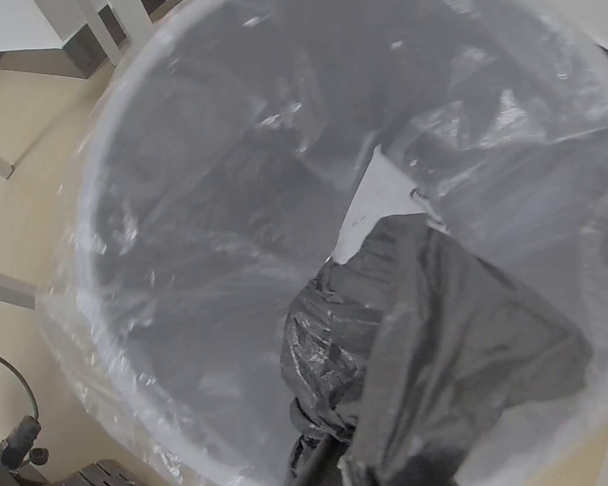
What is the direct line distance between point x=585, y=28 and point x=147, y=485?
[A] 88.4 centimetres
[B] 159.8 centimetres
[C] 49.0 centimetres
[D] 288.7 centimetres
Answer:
A
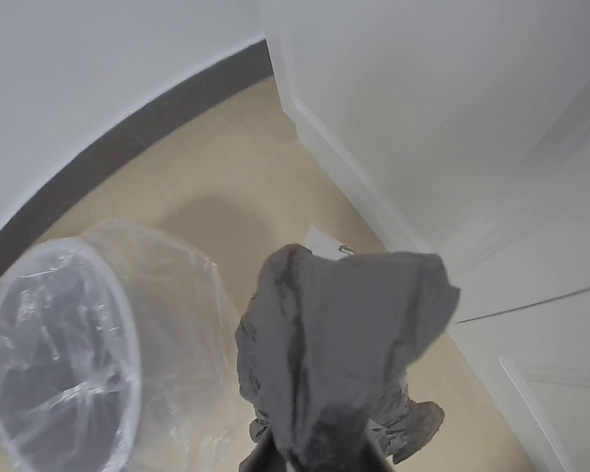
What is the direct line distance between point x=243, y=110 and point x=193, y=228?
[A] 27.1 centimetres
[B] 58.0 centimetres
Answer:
A
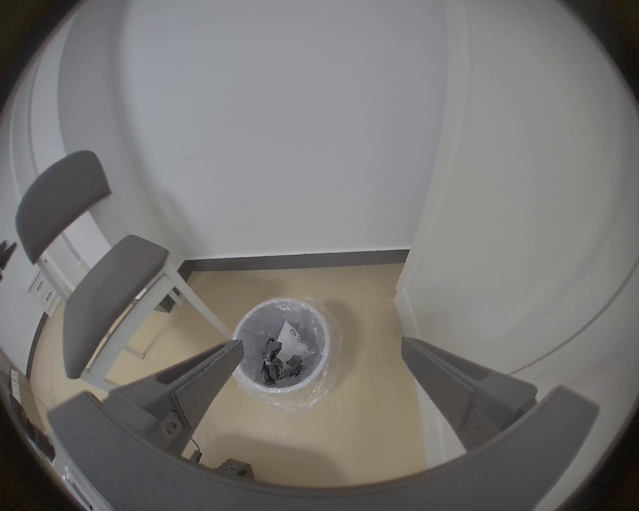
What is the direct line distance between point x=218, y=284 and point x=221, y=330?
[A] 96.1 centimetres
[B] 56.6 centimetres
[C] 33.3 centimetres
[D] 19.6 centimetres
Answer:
C
